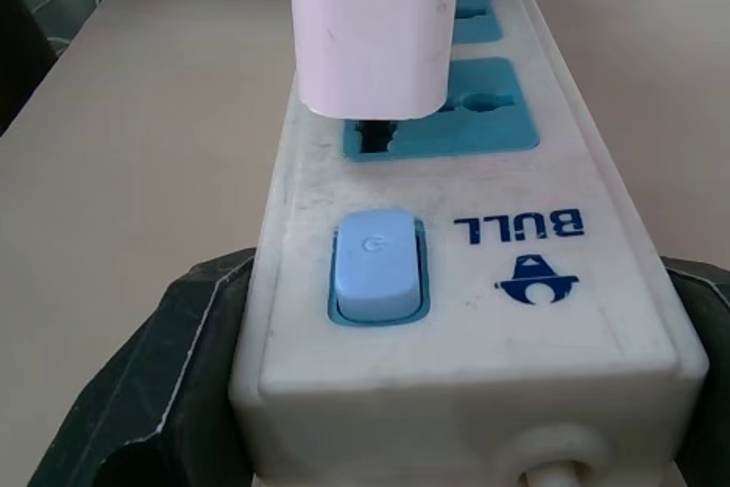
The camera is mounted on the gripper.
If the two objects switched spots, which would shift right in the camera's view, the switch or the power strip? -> The switch
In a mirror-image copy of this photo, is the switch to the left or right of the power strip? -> Right
